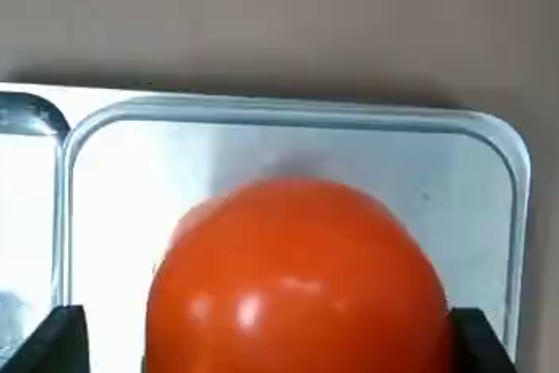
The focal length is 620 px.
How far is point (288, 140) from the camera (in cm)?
19.3
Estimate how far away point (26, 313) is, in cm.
21.0
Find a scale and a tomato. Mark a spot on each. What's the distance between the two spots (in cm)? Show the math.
Scale: pixel (121, 207), depth: about 19.5 cm
Tomato: pixel (297, 334), depth: about 11.7 cm
Gap across the image: about 5.8 cm
Depth gap = 19.5 - 11.7 = 7.8 cm
Distance = sqrt(gap across the image^2 + depth gap^2) = sqrt(5.8^2 + 7.8^2) = 9.7 cm
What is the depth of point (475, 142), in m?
0.198
